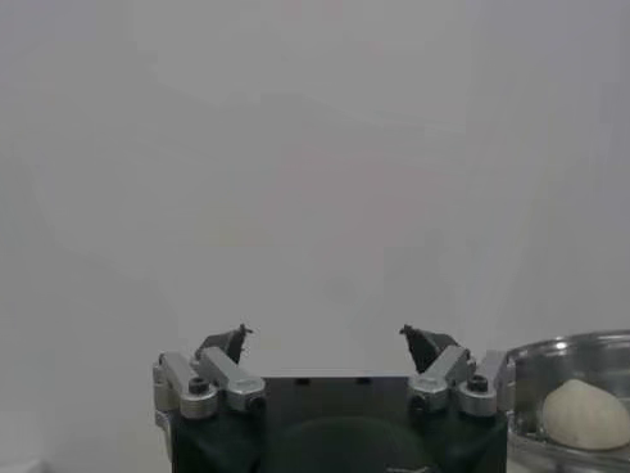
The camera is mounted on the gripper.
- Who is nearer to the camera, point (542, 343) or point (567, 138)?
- Point (542, 343)
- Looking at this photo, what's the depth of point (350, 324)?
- About 65.6 cm
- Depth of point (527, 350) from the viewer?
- About 47.6 cm
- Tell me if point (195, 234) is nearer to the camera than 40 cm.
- No
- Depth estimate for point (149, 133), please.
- About 65.2 cm
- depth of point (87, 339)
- About 65.2 cm
